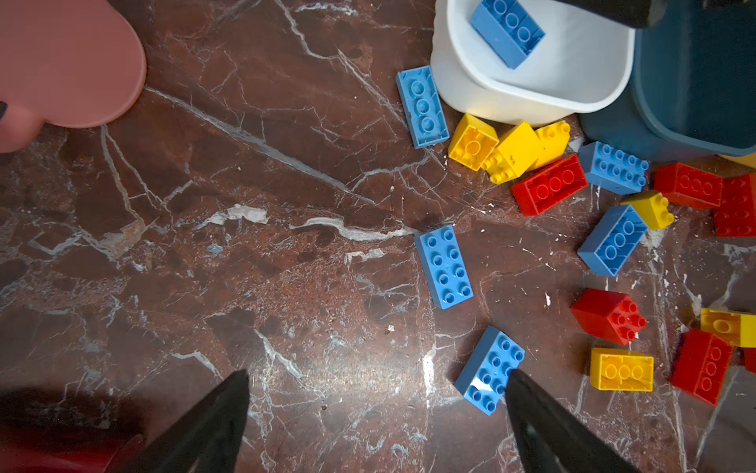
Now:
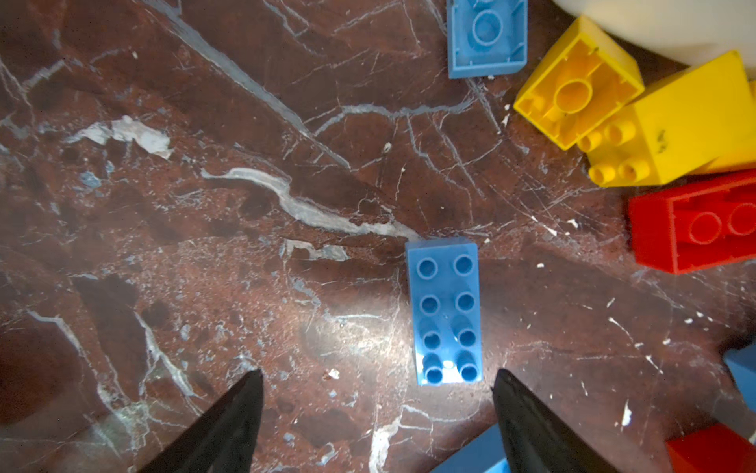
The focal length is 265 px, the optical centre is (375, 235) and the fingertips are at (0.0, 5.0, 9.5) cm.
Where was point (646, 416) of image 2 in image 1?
[556, 296]
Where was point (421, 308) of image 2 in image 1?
[434, 264]
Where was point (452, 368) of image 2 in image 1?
[457, 293]
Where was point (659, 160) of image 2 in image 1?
[514, 167]
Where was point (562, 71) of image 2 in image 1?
[465, 138]
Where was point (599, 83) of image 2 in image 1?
[482, 141]
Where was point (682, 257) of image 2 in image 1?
[538, 207]
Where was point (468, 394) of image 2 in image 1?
[468, 314]
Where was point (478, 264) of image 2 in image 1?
[455, 234]
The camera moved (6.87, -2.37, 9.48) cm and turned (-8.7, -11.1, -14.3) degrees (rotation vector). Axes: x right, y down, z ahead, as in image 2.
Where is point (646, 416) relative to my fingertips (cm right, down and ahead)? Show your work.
Match in image 1: (556, 296)
Lens distortion: small
Corrected for the turn = (556, 296) rotated by (8.7, 11.1, 14.3) degrees = (614, 316)
Shift in y = 316 - 416 = -100 px
Pixels from centre = 316 - 235 = 81 px
Depth = (focal length * move down - pixels from centre * move ahead) / shift = (265 * (-2.37) - 81 * 9.48) / (-100) = (-628.05 - 767.88) / (-100) = -1395.93 / (-100) = 14.0 cm
Right of the camera ≈ 14.4 cm
Down from the camera ≈ 9.0 cm
Offset = (right, down, depth) - fingertips = (14.4, 9.0, 14.0) - (0.0, 5.0, 9.5) = (14.4, 4.0, 4.5) cm
Between the fingers? no
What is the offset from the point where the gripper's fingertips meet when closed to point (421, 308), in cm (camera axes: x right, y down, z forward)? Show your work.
Match in image 1: (434, 264)
Lens distortion: small
Corrected for the turn = (434, 264) rotated by (8.7, 11.1, 14.3) degrees = (485, 245)
Shift in x = 485 - 421 = 64 px
Pixels from centre = 485 - 375 = 110 px
Depth = (focal length * move right - pixels from centre * move ahead) / shift = (265 * 6.87 - 110 * 9.48) / 64 = (1820.55 - 1042.8) / 64 = 777.75 / 64 = 12.2 cm
Right of the camera ≈ 2.1 cm
Down from the camera ≈ 3.2 cm
Offset = (right, down, depth) - fingertips = (2.1, 3.2, 12.2) - (0.0, 5.0, 9.5) = (2.1, -1.8, 2.7) cm
Between the fingers? no
